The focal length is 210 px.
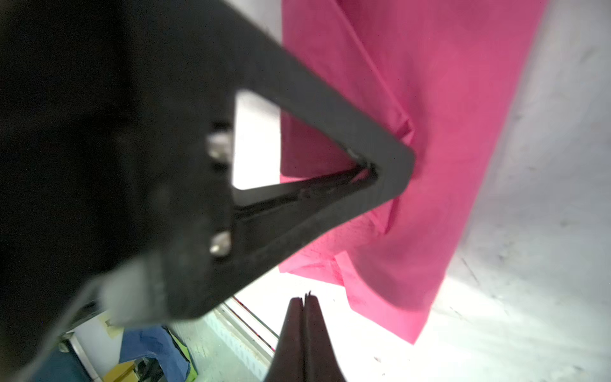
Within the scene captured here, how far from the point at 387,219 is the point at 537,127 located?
2.13 inches

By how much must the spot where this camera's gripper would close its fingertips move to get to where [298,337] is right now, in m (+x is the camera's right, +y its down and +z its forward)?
(0.000, -0.004, -0.025)

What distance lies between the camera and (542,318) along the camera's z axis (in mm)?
83

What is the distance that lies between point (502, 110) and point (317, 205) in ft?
0.208

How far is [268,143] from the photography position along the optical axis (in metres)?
0.135

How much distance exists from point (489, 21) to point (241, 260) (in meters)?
0.091

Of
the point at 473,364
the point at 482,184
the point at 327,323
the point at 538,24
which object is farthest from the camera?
the point at 327,323

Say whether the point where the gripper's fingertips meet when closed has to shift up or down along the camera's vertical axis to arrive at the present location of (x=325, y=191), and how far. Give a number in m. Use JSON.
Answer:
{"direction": "up", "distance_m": 0.048}

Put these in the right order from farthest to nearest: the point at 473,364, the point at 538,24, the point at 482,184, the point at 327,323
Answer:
the point at 327,323, the point at 473,364, the point at 482,184, the point at 538,24

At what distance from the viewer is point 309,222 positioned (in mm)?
63

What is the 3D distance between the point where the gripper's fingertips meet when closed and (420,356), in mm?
84

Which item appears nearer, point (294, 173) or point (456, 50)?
point (456, 50)

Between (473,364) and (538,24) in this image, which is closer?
(538,24)

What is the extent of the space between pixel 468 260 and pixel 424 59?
0.078 metres

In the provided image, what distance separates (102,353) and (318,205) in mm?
727

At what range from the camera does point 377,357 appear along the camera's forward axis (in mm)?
141

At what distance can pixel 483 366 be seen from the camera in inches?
4.04

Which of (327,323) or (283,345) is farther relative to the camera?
(327,323)

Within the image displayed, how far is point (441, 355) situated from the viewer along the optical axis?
113mm

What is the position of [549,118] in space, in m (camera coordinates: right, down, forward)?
(0.075, -0.019, 0.065)

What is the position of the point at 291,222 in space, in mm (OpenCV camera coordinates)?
(-3, 10, 62)

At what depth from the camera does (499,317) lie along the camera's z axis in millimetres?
91

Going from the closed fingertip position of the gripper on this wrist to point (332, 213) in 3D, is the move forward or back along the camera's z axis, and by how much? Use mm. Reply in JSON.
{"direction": "back", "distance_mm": 28}

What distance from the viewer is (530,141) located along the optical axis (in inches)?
2.70

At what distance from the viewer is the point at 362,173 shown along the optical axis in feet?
0.242

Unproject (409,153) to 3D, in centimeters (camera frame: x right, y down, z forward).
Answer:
(3.6, -1.0, 7.1)

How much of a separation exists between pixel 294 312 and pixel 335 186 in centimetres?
4.8
